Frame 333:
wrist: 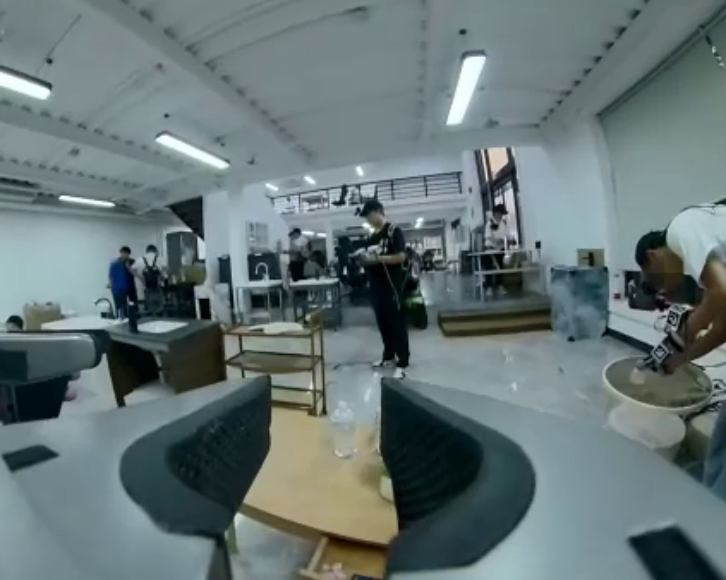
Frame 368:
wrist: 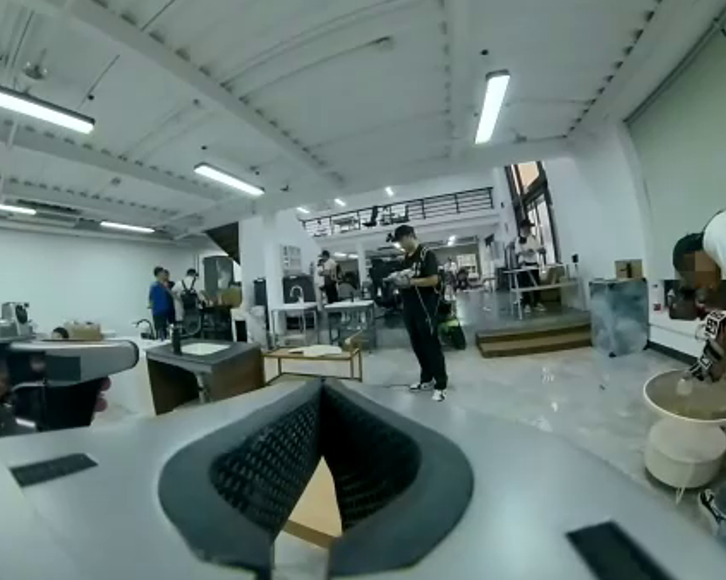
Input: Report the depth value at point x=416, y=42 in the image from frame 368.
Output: The estimated depth of point x=416, y=42 in the image from frame 368 from the camera is 4.7 feet.
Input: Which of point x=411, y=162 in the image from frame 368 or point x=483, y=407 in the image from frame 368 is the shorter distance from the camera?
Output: Checking point x=411, y=162 in the image from frame 368 against point x=483, y=407 in the image from frame 368, the one with less depth is point x=483, y=407 in the image from frame 368.
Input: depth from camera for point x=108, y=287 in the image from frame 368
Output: The distance from the camera to point x=108, y=287 in the image from frame 368 is 12.8 feet.
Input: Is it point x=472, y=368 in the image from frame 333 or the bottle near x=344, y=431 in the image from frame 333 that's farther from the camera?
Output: Of the two, point x=472, y=368 in the image from frame 333 and the bottle near x=344, y=431 in the image from frame 333, the farther is point x=472, y=368 in the image from frame 333.
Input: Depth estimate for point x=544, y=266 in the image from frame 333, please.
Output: The distance from the camera to point x=544, y=266 in the image from frame 333 comes out to 12.5 feet.
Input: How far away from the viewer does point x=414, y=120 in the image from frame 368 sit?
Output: From where the picture was taken, point x=414, y=120 in the image from frame 368 is about 8.3 feet away.
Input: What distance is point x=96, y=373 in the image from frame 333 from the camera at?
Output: Seen from the camera, point x=96, y=373 in the image from frame 333 lies at a depth of 5.4 feet.
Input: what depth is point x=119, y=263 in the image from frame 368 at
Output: The depth at point x=119, y=263 in the image from frame 368 is 13.4 feet.
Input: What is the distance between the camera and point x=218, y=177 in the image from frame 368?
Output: The estimated depth of point x=218, y=177 in the image from frame 368 from the camera is 8.4 feet.
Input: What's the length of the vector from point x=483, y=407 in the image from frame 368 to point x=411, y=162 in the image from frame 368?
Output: The real-world distance between point x=483, y=407 in the image from frame 368 and point x=411, y=162 in the image from frame 368 is approximately 10.7 feet.
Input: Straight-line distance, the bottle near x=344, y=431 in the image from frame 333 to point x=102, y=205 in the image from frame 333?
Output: Taking depth into account, the bottle near x=344, y=431 in the image from frame 333 and point x=102, y=205 in the image from frame 333 are 19.2 feet apart.
